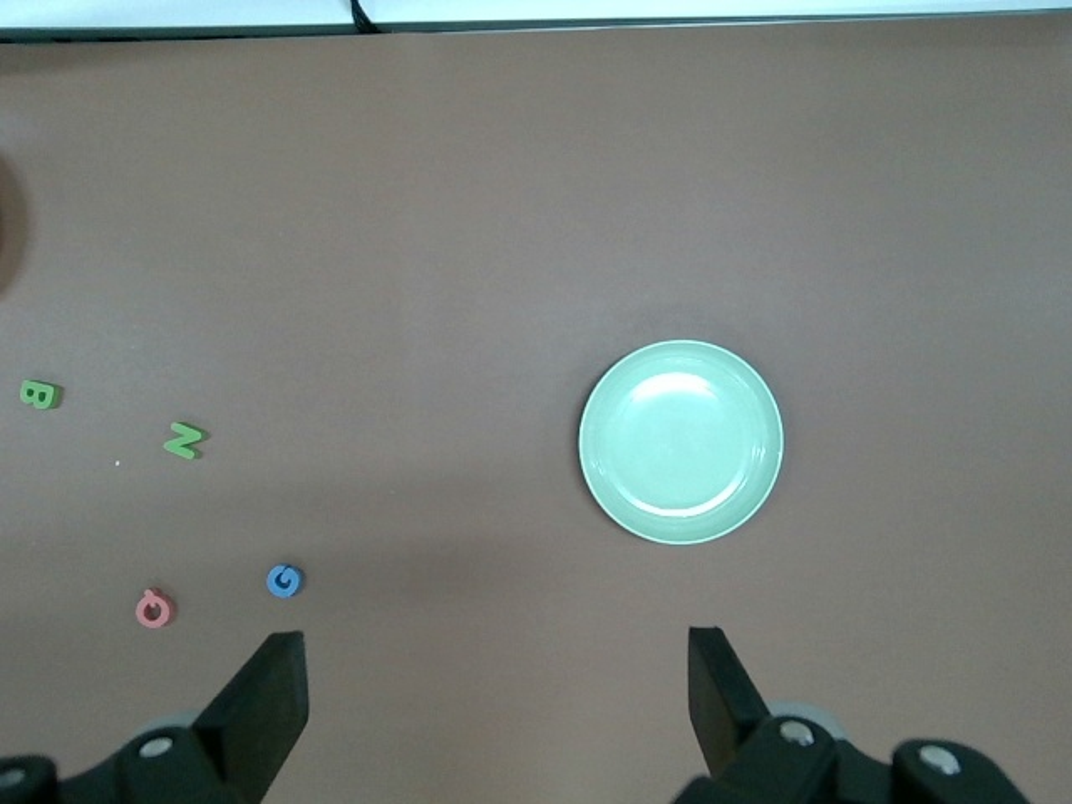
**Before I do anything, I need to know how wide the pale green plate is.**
approximately 7.7 inches

